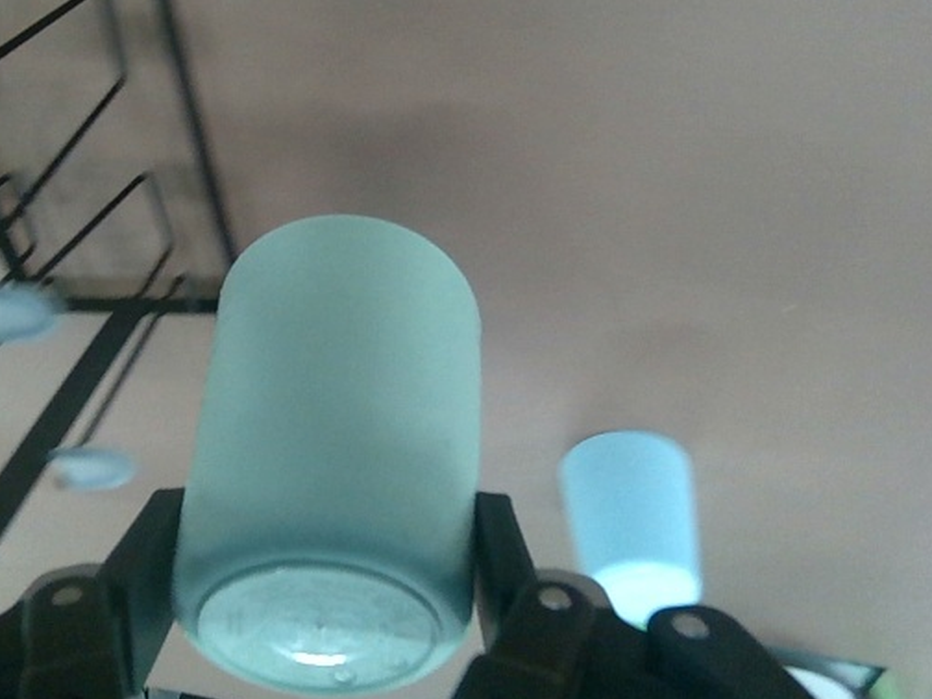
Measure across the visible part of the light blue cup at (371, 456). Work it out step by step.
Actual span: about 5.8 cm
Opposite edges: (194, 447), (477, 462)
Apparent span = sqrt((477 - 194)^2 + (462 - 447)^2) = 283 px
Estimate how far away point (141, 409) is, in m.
0.47
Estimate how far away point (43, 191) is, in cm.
37.7
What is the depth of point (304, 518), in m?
0.12
